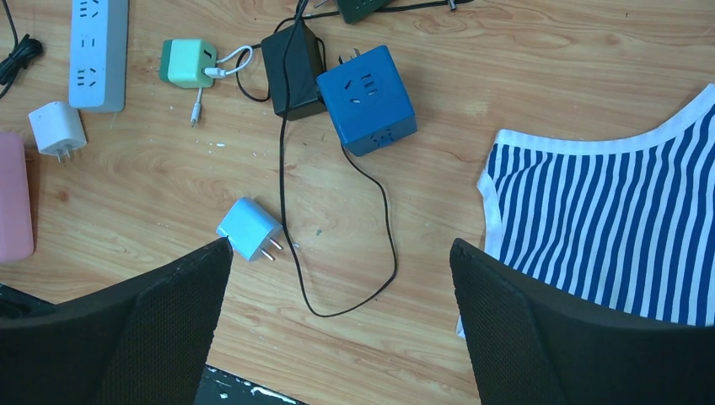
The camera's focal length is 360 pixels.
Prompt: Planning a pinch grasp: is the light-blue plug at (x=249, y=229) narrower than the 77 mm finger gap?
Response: Yes.

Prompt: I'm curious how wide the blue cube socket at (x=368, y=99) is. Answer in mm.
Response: 59 mm.

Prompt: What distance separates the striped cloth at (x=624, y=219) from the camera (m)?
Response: 0.275 m.

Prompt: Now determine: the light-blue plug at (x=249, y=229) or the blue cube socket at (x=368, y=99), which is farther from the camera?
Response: The light-blue plug.

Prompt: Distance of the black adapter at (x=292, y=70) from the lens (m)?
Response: 0.310 m.

